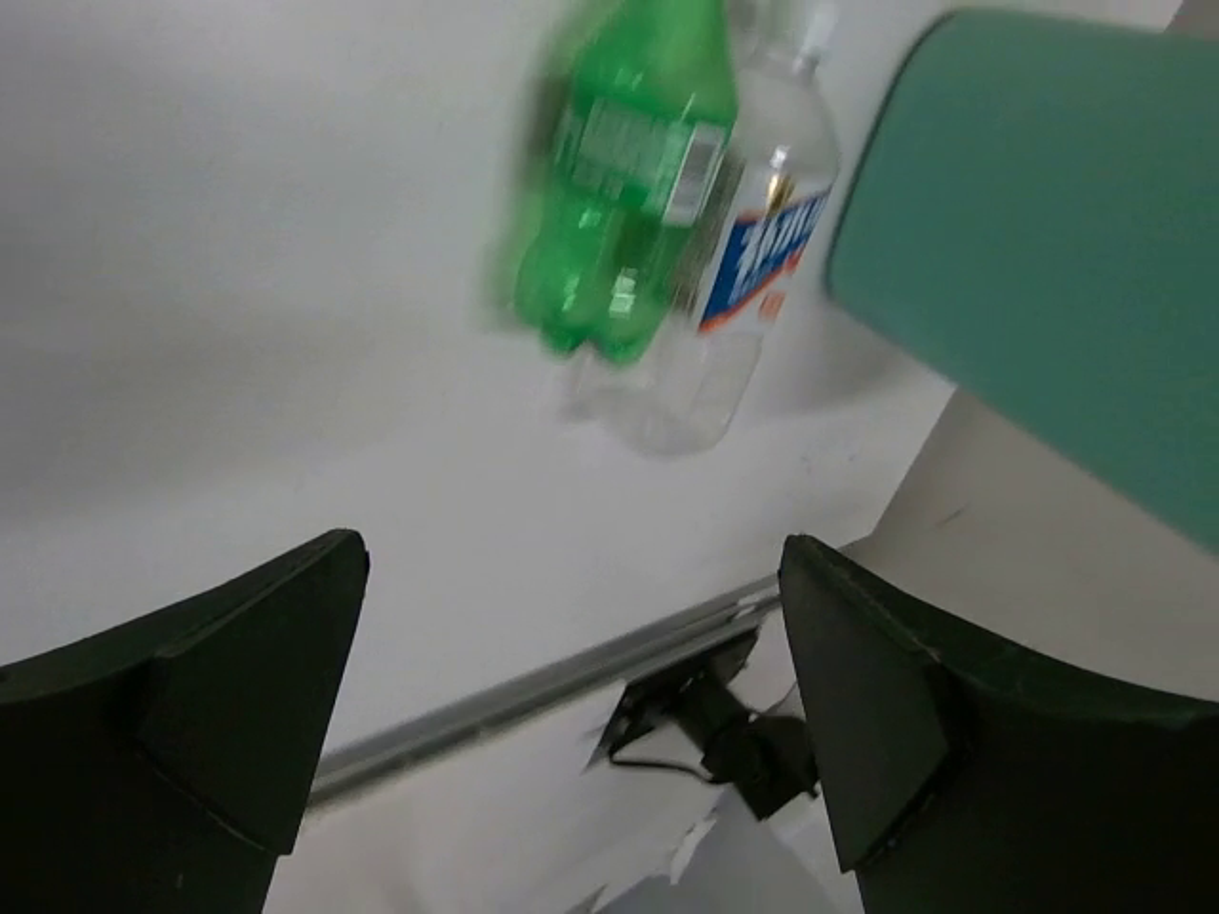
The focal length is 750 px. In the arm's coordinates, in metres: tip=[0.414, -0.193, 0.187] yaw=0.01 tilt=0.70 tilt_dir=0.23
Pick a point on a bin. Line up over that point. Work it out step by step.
Bin: at (1046, 265)
Going straight down, the gripper lands at: (258, 248)
Offset right in the image ≈ 0.312 m
Offset up in the image ≈ -0.057 m
Image right, in the arm's axes = (cos(yaw), sin(yaw)) = (cos(0.01), sin(0.01)) = (1.000, 0.010)
Image up, in the arm's axes = (-sin(yaw), cos(yaw)) = (-0.010, 1.000)
Move = offset right × image right + offset up × image up = 0.312 × (1.000, 0.010) + (-0.057) × (-0.010, 1.000) = (0.313, -0.054) m
Target = tip + move = (0.414, -0.193) + (0.313, -0.054) = (0.727, -0.247) m
Length of the move = √(0.313² + (-0.054)²) = 0.318 m
Lined up before moving (within 0.02 m)? 0.318 ≥ 0.02, so no
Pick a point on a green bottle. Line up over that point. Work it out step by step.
Green bottle: at (619, 181)
Going straight down, the gripper lands at: (258, 248)
Offset right in the image ≈ 0.114 m
Offset up in the image ≈ 0.008 m
Image right, in the arm's axes = (cos(yaw), sin(yaw)) = (cos(0.01), sin(0.01)) = (1.000, 0.010)
Image up, in the arm's axes = (-sin(yaw), cos(yaw)) = (-0.010, 1.000)
Move = offset right × image right + offset up × image up = 0.114 × (1.000, 0.010) + 0.008 × (-0.010, 1.000) = (0.114, 0.009) m
Target = tip + move = (0.414, -0.193) + (0.114, 0.009) = (0.528, -0.184) m
Length of the move = √(0.114² + 0.009²) = 0.114 m
Lined up before moving (within 0.02 m)? 0.114 ≥ 0.02, so no
